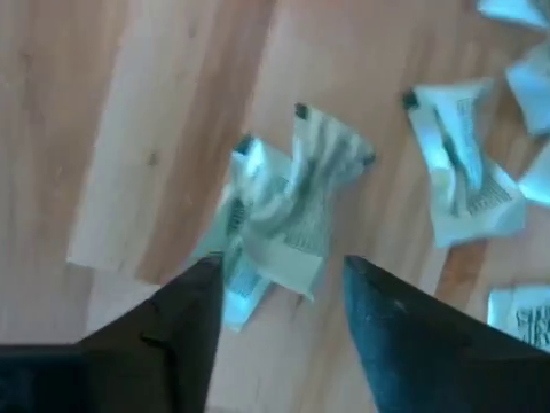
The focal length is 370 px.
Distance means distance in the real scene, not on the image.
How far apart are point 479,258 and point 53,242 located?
0.505 feet

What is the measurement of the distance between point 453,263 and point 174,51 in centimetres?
12.5

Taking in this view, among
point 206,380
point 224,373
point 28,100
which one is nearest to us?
point 206,380

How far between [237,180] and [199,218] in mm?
18

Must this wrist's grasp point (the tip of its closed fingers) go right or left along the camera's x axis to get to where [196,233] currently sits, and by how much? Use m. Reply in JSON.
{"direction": "left", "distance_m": 0.031}

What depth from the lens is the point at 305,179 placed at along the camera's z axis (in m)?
0.121

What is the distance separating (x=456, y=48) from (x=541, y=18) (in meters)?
0.030

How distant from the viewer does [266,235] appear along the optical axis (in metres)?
0.115

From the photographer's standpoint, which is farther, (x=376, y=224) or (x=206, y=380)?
(x=376, y=224)

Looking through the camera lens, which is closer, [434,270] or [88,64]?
[88,64]

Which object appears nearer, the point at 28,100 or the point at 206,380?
the point at 206,380

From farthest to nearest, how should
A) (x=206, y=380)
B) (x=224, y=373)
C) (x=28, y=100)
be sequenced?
(x=224, y=373), (x=28, y=100), (x=206, y=380)

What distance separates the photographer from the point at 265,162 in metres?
0.123

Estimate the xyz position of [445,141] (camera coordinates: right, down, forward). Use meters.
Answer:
(0.060, -0.023, 0.135)

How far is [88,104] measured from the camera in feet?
0.378

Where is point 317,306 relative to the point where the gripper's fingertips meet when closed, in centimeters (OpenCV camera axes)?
(1.1, 1.6, 2.6)

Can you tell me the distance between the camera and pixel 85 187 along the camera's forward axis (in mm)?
118

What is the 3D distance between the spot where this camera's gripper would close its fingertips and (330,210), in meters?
0.030

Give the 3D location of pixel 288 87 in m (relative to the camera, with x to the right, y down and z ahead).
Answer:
(0.004, -0.040, 0.126)

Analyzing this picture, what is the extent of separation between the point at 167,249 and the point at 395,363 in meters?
0.079

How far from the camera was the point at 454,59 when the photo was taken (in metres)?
0.135

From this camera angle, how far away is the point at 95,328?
0.123 metres

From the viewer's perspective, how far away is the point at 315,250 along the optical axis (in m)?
0.117

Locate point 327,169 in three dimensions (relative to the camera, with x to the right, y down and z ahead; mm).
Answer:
(18, -13, 128)

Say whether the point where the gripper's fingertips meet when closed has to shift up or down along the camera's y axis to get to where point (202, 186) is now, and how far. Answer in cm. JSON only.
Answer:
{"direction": "up", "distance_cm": 2.7}

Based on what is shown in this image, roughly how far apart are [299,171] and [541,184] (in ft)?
0.308

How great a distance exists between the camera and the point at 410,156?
0.136 metres
